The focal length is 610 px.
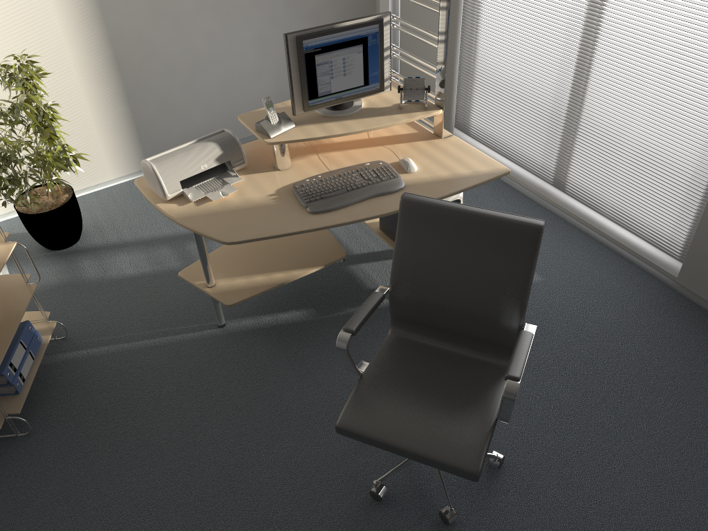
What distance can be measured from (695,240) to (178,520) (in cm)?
268

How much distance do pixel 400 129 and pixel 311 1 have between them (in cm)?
174

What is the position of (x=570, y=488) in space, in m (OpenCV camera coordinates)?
(0.84, 0.87, 2.38)

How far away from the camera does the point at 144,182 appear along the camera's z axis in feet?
9.33

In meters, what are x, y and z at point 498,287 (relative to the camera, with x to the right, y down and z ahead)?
(0.48, 0.07, 2.06)

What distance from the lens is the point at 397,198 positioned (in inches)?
104

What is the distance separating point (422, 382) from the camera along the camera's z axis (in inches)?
84.1

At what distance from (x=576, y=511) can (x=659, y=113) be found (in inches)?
75.6

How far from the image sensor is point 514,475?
2430 millimetres

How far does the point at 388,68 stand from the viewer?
2933 millimetres

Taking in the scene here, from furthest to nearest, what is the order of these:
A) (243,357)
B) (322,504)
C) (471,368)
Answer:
(243,357), (322,504), (471,368)

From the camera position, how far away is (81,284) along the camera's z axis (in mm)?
3429

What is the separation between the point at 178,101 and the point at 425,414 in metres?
3.05

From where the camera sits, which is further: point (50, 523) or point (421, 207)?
point (50, 523)

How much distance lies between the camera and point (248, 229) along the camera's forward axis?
252 cm

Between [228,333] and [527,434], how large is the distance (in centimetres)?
150

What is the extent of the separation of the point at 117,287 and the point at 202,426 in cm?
113

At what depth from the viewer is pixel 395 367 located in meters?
2.20

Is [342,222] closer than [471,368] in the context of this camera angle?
No

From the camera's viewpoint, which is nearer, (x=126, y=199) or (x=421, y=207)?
(x=421, y=207)

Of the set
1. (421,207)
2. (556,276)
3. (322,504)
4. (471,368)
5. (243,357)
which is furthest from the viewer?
(556,276)

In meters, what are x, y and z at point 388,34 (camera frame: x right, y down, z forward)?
(0.16, -1.06, 2.83)

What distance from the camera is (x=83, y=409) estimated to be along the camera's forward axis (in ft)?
9.07
